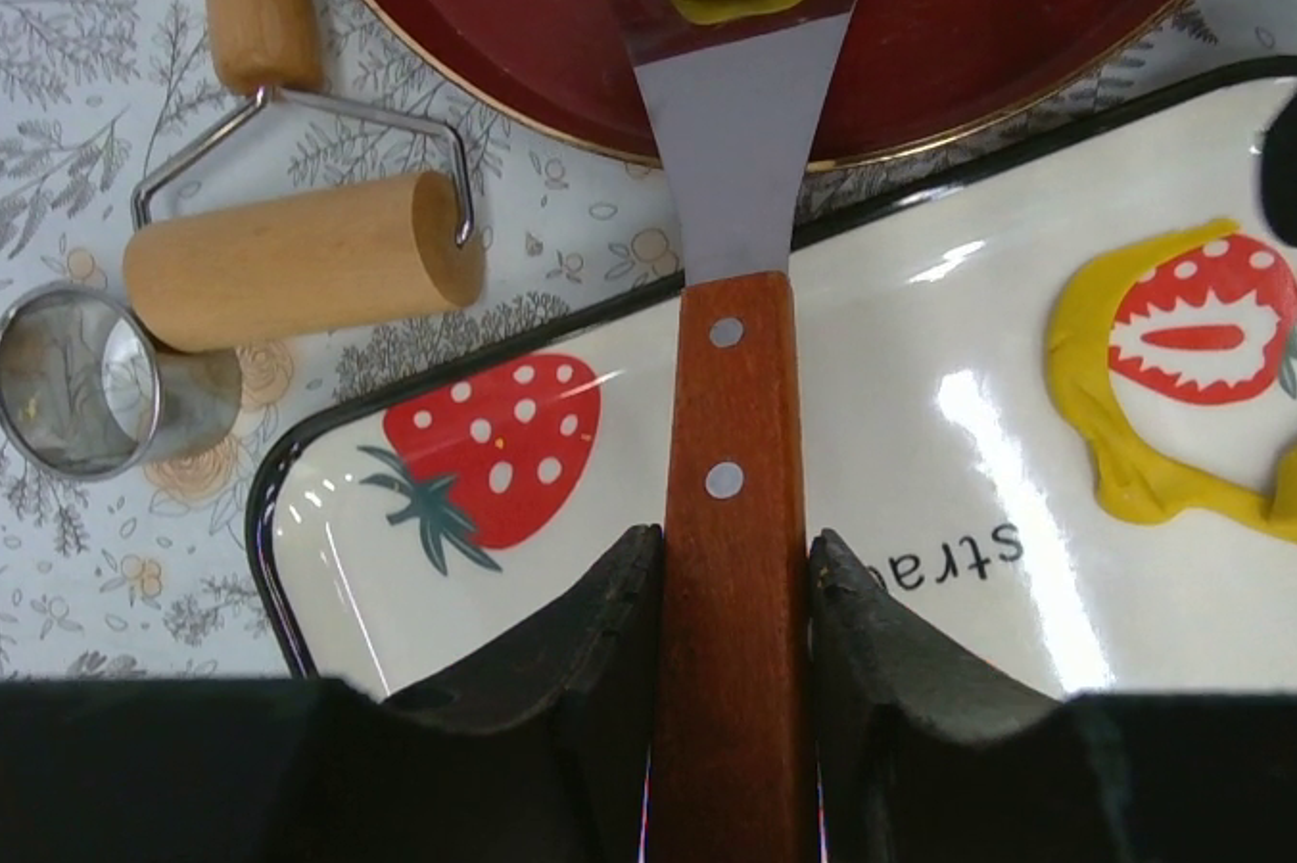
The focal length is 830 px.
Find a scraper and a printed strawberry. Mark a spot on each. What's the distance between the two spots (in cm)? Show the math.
Scraper: pixel (731, 73), depth ≈ 18.7 cm
Printed strawberry: pixel (488, 438), depth ≈ 26.0 cm
Gap across the image ≈ 11.4 cm
Depth gap = 26.0 - 18.7 = 7.3 cm
Distance = sqrt(gap across the image^2 + depth gap^2) = sqrt(11.4^2 + 7.3^2) = 13.5 cm
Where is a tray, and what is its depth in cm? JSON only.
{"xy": [969, 45], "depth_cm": 21.9}
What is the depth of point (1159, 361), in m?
0.226
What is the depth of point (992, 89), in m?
0.216
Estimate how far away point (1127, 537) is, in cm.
23.3
